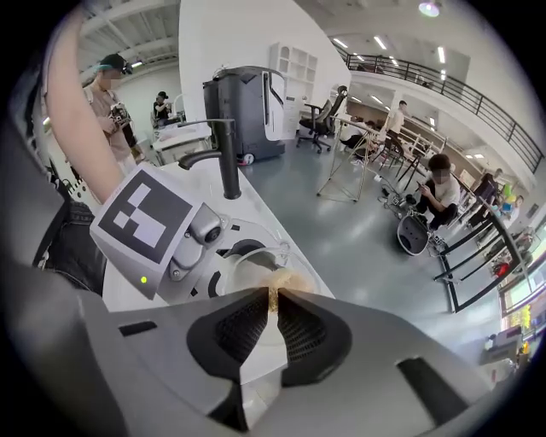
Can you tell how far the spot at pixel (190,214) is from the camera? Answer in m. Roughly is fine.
I'd say 0.10 m.
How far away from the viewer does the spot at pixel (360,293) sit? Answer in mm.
622 mm from the camera.
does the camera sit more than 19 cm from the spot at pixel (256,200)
Yes
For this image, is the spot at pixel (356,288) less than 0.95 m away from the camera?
Yes
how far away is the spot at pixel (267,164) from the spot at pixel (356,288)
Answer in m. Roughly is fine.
Close to 1.54 m.
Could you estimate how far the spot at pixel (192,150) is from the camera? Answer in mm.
Roughly 1056 mm from the viewpoint.
